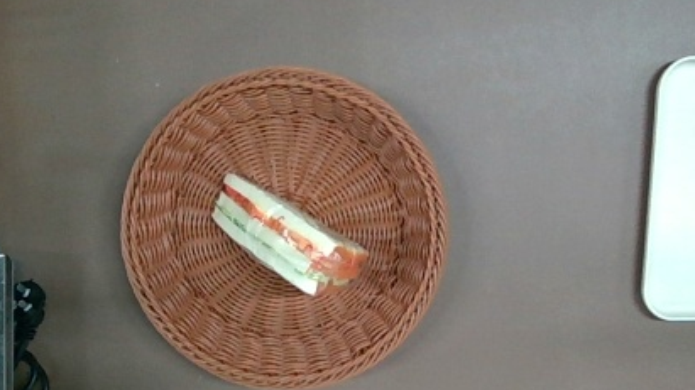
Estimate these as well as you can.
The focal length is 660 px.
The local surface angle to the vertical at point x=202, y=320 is 40°.
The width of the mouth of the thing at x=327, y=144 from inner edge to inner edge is 27 cm.
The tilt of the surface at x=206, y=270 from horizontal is 8°.
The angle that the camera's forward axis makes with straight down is 5°.
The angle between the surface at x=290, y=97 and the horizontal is 59°.
